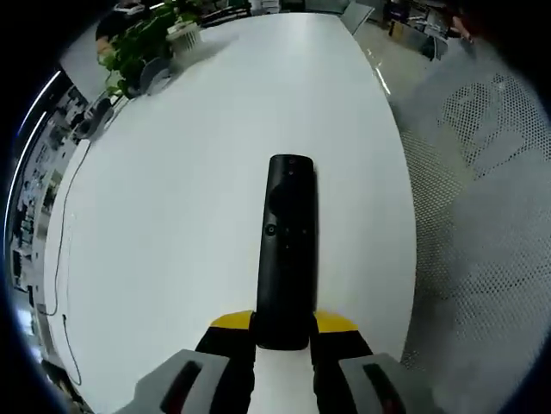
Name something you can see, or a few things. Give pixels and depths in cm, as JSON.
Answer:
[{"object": "counter", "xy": [189, 172], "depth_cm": 17.5}, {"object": "remote control", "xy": [286, 250], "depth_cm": 11.9}]

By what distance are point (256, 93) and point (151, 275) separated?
0.860ft

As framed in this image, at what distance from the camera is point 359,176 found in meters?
0.15

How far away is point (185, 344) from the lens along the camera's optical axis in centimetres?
12.3

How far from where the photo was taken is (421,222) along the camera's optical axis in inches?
5.36

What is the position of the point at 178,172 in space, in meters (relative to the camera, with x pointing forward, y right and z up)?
(0.178, -0.121, 0.055)

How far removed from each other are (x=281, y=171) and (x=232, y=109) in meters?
0.14

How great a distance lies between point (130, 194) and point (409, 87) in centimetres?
40.3

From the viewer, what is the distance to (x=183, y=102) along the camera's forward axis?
0.23 m

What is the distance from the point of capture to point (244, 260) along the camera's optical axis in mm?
143

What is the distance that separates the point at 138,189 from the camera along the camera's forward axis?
0.18m

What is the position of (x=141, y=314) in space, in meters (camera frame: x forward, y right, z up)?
(0.133, -0.157, -0.103)

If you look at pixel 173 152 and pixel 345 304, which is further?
pixel 173 152

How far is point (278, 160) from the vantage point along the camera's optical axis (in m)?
0.14

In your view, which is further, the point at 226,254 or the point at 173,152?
the point at 173,152

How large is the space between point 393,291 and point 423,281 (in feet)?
0.11

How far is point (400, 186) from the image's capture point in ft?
0.48

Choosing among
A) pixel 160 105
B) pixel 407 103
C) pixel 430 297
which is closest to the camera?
pixel 430 297
